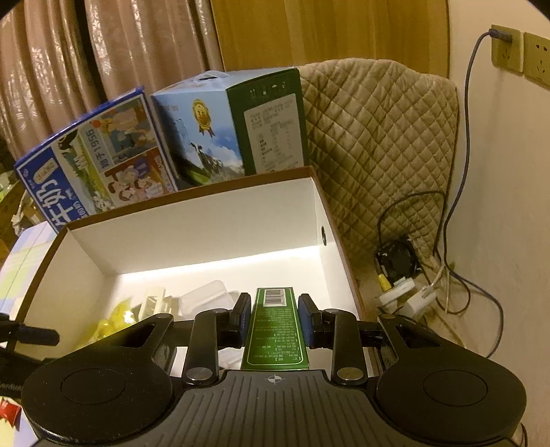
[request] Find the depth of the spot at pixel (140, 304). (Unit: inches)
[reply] approx. 11.6in
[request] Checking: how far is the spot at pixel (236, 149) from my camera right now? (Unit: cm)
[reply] approx. 31.1cm
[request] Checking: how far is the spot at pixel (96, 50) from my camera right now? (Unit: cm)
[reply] approx. 83.5cm
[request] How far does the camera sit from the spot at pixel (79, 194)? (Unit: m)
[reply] approx. 0.371m
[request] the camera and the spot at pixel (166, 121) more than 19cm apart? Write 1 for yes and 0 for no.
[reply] 1
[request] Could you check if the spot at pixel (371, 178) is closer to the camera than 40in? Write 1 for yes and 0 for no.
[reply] 1
